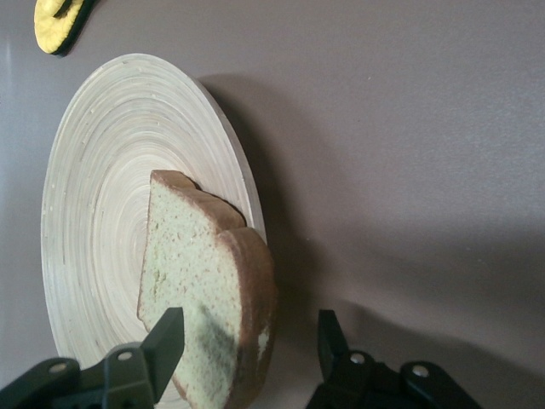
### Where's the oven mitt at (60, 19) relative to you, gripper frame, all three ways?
left by 24.2 centimeters; up by 25.4 centimeters; forward by 25.9 centimeters

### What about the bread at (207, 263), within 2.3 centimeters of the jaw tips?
nope

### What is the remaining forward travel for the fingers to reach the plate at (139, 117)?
approximately 10.9 centimeters

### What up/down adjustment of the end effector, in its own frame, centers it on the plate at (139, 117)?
up by 11.8 centimeters

